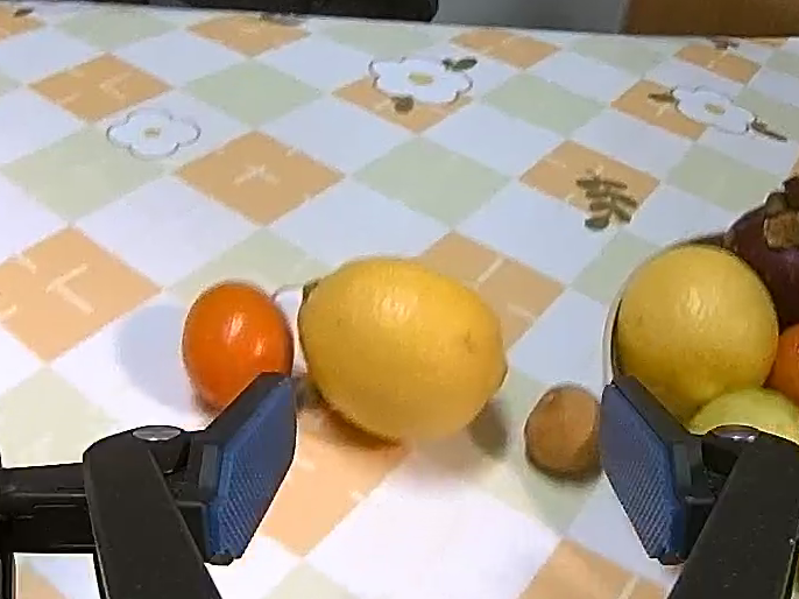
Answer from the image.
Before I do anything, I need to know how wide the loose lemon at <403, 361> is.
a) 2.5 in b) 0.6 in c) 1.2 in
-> a)
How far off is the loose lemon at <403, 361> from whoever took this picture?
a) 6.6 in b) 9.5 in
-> b)
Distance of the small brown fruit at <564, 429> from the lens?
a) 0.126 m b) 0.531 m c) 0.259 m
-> c)
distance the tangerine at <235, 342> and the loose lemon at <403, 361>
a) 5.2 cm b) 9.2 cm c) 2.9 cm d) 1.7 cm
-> a)
